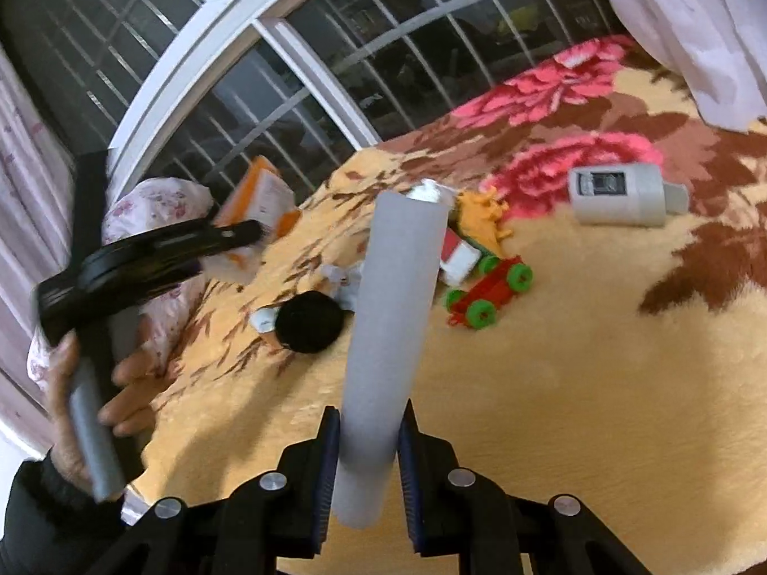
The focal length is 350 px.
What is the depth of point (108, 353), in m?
0.167
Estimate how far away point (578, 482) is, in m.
0.112
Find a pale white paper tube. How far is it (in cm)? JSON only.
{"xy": [400, 266], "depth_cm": 9.0}
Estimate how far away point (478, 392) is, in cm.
17.9
